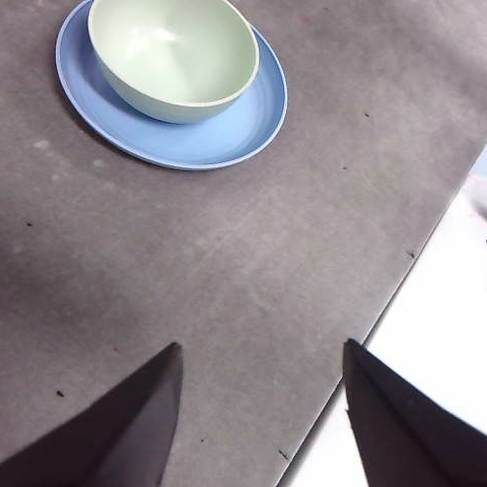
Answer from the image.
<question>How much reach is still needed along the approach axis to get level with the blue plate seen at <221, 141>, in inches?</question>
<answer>About 12.5 in.</answer>
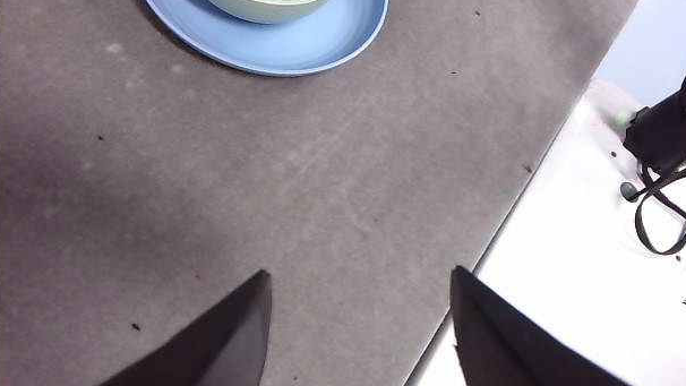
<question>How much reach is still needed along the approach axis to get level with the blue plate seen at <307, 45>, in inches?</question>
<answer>About 12.4 in.</answer>
